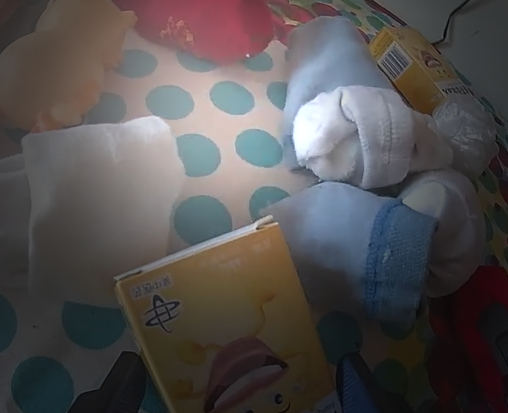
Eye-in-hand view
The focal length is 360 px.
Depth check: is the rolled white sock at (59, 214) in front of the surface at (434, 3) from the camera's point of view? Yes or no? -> yes
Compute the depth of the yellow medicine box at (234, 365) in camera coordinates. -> 9.4 cm from the camera.
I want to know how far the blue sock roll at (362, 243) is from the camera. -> The blue sock roll at (362, 243) sits about 11.8 cm away.
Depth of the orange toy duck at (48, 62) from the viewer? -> 11.3 cm.
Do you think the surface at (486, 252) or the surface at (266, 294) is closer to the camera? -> the surface at (266, 294)
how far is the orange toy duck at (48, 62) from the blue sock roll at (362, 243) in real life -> Around 13.4 cm, point to point.
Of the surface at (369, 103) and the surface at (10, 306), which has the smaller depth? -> The surface at (10, 306) is nearer.
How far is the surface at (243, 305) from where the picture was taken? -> It's about 9.9 cm away.
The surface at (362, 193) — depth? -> 13.5 cm.
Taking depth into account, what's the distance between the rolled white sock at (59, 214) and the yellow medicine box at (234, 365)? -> Looks like 6.4 cm.
